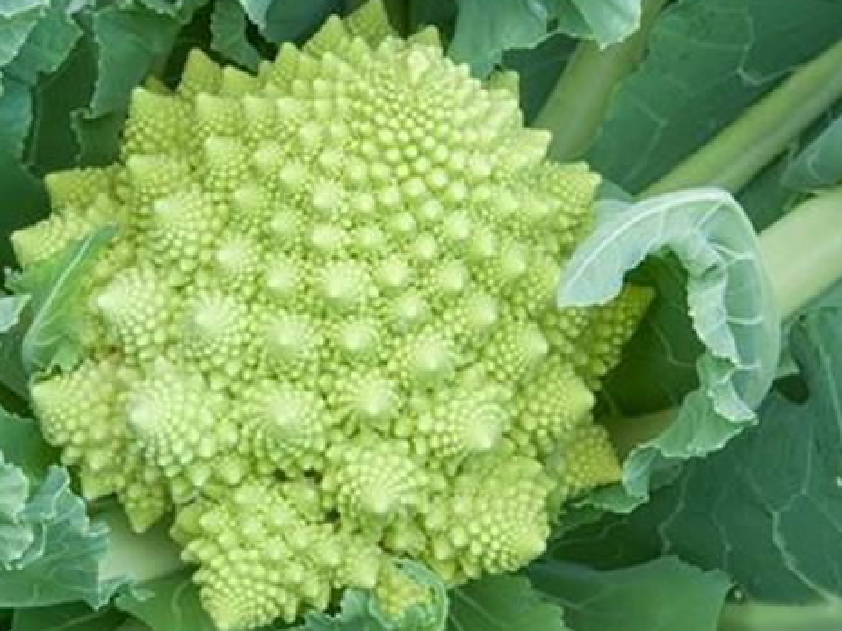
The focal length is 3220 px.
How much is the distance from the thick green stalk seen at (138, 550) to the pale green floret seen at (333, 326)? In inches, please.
3.3 in.
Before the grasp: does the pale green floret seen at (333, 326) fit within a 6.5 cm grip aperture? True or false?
False.
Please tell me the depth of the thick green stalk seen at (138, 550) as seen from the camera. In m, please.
0.865 m.
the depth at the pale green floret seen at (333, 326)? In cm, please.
84.0 cm.
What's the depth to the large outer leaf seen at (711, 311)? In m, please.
0.805 m.
